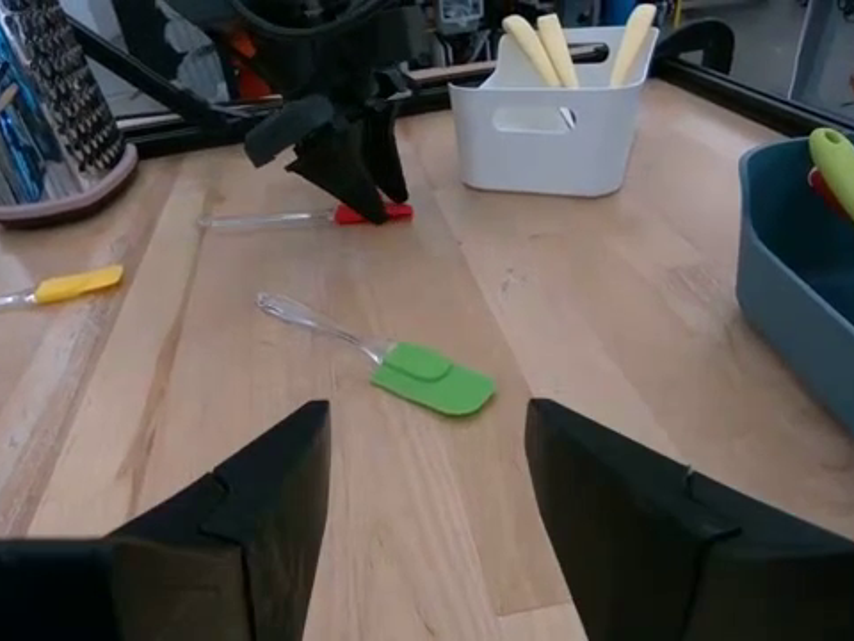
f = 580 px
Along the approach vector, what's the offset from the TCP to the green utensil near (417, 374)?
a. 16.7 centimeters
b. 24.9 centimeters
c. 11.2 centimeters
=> a
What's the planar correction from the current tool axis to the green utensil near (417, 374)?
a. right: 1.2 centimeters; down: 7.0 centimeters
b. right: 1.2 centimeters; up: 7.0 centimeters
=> a
